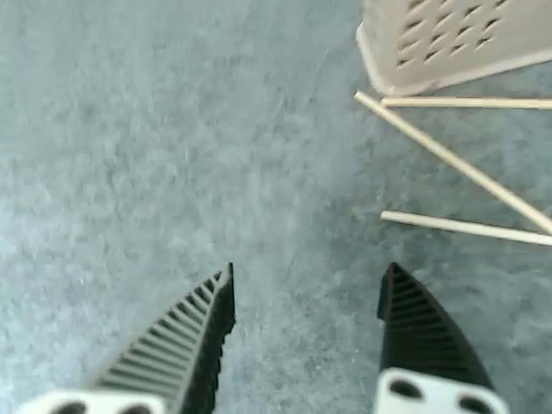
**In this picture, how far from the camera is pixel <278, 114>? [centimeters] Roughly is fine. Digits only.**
24

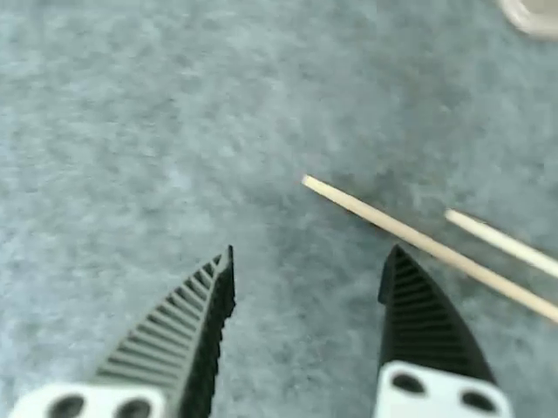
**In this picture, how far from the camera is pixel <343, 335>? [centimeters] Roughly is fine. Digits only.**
15

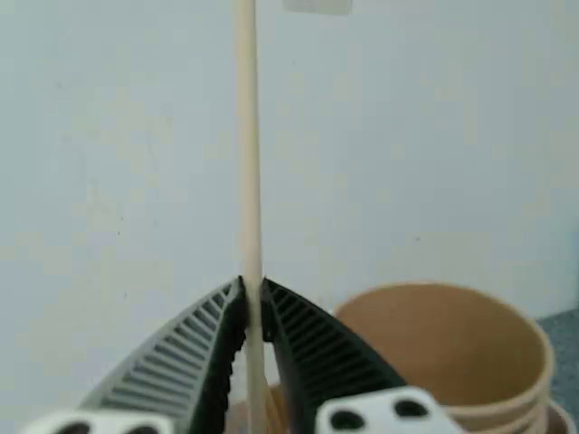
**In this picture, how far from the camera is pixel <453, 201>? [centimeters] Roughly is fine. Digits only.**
38

